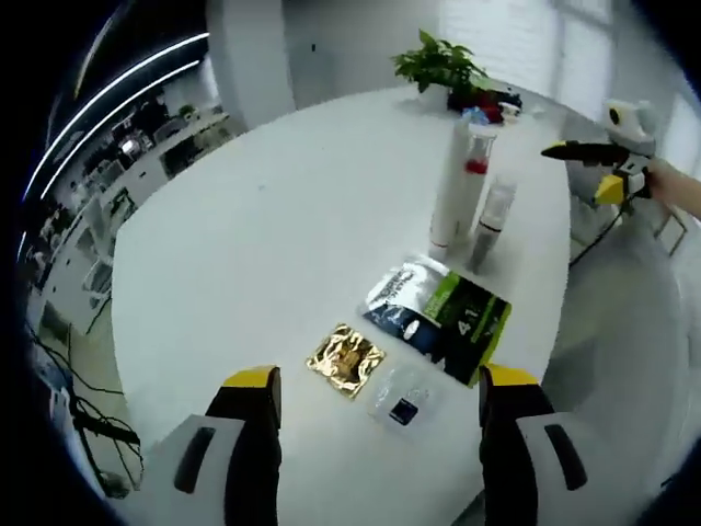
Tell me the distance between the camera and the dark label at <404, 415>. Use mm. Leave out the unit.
191
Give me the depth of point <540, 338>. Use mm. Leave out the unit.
227
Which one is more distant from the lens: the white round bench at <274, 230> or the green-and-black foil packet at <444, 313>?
white round bench
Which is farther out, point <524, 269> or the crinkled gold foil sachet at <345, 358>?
point <524, 269>
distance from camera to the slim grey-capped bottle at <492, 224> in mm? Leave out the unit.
221
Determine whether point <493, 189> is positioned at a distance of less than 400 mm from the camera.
yes
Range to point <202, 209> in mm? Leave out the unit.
419
